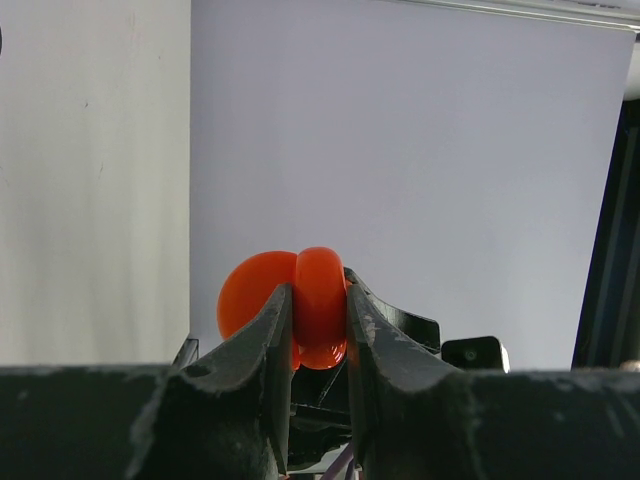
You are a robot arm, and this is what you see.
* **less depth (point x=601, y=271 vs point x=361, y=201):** point x=361, y=201
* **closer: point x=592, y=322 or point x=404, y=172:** point x=404, y=172
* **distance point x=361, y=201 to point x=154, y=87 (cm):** 45.7
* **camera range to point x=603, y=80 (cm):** 83.9
